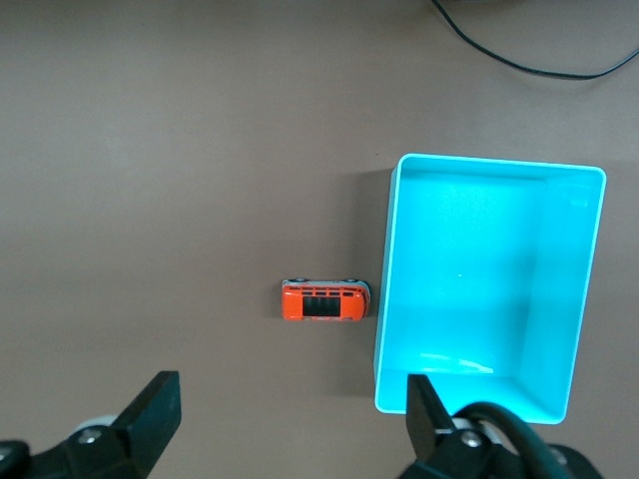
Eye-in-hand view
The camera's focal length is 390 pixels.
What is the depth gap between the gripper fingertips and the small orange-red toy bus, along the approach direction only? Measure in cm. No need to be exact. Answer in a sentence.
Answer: Looking down the gripper's axis, the fingertips are behind the small orange-red toy bus by 34cm.
